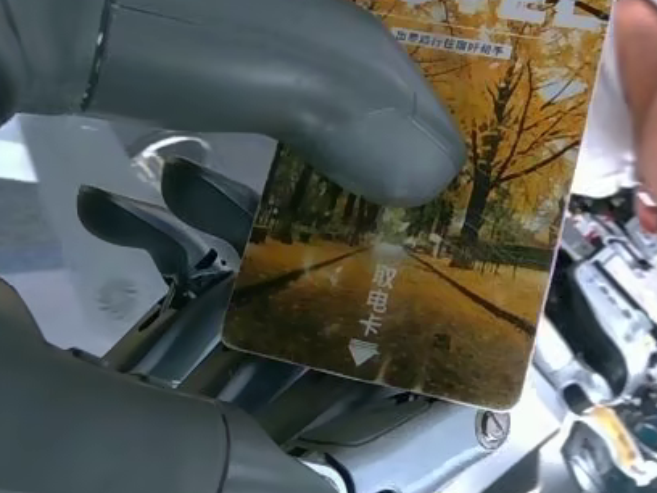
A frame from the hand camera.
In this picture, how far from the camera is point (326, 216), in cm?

About 12.6 cm.

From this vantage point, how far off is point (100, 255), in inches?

60.3 in, roughly.

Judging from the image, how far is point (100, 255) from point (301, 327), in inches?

I get 58.2 in.

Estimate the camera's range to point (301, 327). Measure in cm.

12.4 cm.

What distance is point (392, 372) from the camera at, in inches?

Its depth is about 4.7 in.

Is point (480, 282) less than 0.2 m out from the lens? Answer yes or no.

yes

